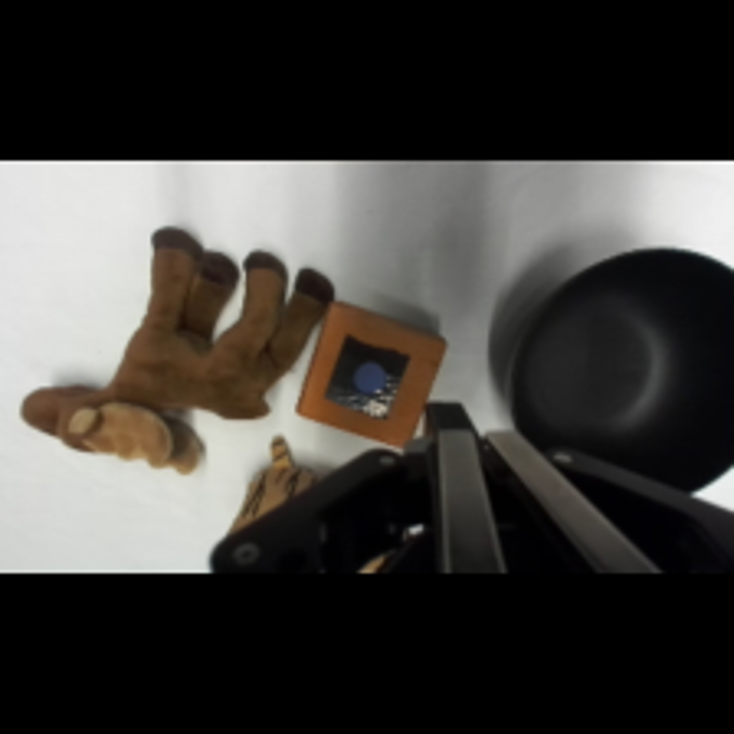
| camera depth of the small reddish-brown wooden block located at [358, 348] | 29.1 cm. |
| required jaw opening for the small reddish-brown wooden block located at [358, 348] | 8.8 cm. |
